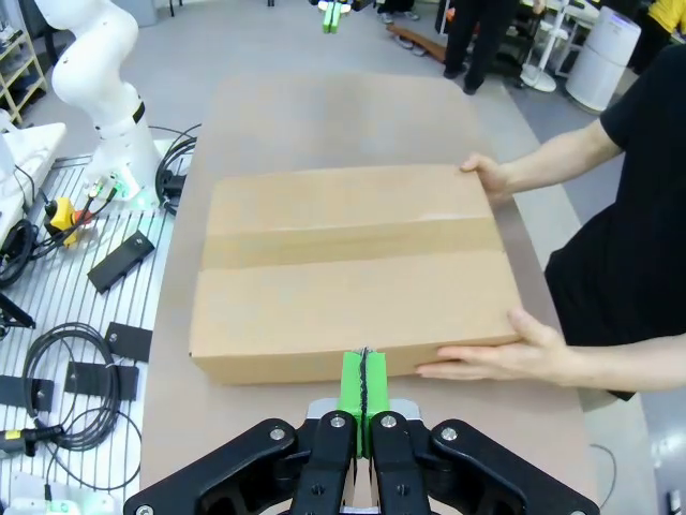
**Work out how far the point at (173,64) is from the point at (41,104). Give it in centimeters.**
121.9 cm

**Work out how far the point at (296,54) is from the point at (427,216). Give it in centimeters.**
261.2 cm

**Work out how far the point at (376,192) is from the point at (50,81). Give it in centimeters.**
367.2 cm

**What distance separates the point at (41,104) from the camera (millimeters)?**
2258 mm

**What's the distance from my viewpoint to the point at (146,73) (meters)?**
2.381 m

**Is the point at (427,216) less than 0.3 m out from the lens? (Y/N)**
N

